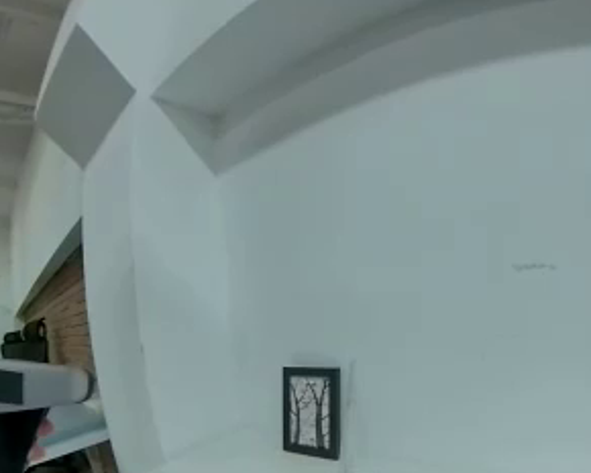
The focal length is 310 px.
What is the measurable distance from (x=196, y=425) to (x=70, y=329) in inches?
68.33

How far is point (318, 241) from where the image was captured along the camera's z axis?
1.713 ft

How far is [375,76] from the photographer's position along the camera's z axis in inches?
19.39

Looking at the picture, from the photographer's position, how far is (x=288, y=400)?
0.488 metres

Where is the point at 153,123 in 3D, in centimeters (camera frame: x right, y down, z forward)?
(-29.1, -24.1, 64.7)

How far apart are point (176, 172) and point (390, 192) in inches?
17.40

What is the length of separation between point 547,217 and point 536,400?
9.12 inches

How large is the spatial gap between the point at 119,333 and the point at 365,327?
0.508 metres

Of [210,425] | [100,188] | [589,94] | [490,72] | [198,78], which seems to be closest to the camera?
[589,94]

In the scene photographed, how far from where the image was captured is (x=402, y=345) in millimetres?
400

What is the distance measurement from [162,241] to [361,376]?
44.6 centimetres

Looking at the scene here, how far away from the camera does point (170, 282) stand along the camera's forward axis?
589 mm

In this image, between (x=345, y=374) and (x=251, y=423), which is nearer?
(x=345, y=374)

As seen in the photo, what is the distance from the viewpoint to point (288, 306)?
1.799 ft

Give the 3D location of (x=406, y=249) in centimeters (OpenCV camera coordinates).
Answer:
(15.5, 1.4, 42.0)

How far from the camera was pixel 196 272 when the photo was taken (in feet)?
2.085

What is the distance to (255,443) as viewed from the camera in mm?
503

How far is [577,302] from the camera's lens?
264mm

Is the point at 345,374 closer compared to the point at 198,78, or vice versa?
the point at 345,374

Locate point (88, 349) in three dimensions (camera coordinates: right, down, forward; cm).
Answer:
(-114.4, 53.4, 149.0)

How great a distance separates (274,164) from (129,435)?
67.2 cm

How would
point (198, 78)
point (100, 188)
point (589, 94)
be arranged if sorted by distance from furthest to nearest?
point (100, 188)
point (198, 78)
point (589, 94)

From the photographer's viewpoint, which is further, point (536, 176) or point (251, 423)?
point (251, 423)
